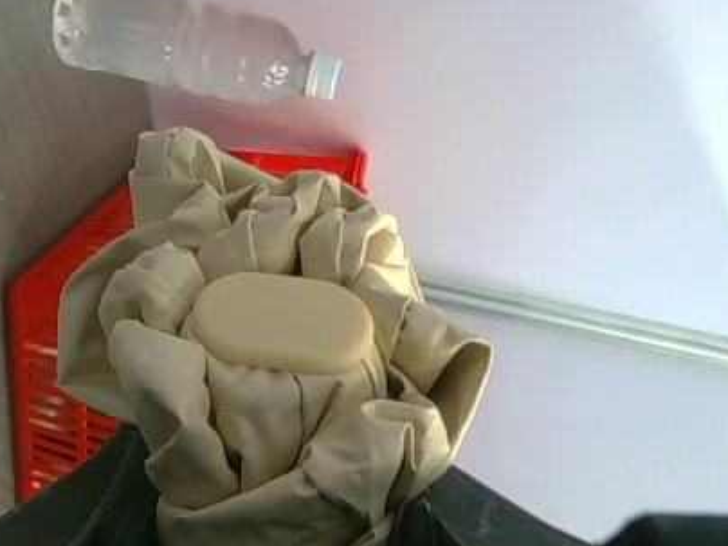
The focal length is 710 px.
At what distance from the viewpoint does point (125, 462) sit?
101 mm

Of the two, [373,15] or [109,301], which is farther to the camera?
[373,15]

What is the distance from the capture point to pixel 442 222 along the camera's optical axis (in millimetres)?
922

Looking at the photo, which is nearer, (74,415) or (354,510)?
(354,510)

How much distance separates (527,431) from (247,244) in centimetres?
89.4

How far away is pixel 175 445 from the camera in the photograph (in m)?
0.09

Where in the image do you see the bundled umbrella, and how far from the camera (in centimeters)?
(280, 321), 10.4 centimeters

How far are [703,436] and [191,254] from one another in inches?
39.93

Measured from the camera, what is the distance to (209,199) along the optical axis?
12.4 centimetres

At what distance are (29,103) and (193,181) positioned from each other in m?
0.43

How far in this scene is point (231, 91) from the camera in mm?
523

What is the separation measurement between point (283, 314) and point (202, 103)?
2.462ft

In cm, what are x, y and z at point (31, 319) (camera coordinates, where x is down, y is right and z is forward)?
(3.3, -24.3, 49.3)

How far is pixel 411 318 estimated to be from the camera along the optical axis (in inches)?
4.45

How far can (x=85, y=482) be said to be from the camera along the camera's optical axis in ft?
0.30

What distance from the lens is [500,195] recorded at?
86.6cm

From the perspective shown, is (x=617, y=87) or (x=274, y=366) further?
(x=617, y=87)

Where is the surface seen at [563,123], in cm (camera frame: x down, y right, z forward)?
(-15.2, 20.3, 76.6)
